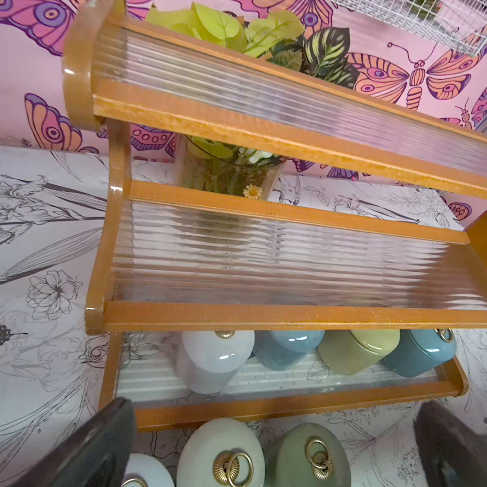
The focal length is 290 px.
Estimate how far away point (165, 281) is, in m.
0.24
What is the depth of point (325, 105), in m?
0.21
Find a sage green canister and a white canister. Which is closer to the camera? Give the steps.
Sage green canister: at (306, 460), depth ≈ 25.9 cm
White canister: at (219, 475), depth ≈ 23.2 cm
Compare the depths: 23.2 < 25.9
Answer: white canister
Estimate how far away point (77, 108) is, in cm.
12.9
